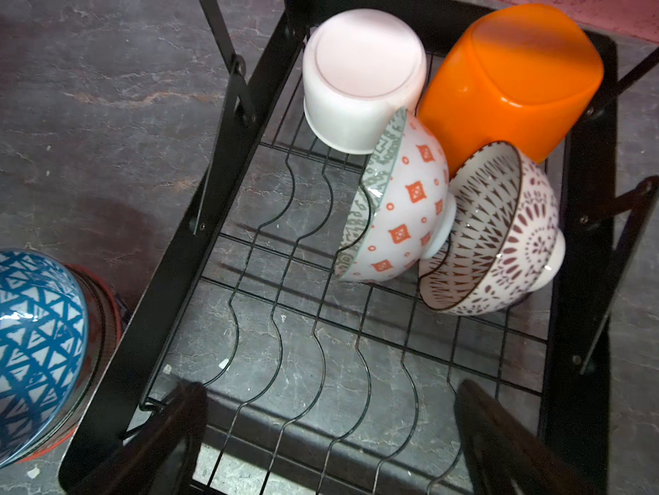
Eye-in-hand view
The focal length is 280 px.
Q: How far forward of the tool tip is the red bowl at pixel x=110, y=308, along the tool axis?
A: roughly 9.0 cm
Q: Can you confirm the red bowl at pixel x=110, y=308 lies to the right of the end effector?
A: no
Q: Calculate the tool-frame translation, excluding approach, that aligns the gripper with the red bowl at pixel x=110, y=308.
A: left by 14.6 cm, then down by 3.7 cm
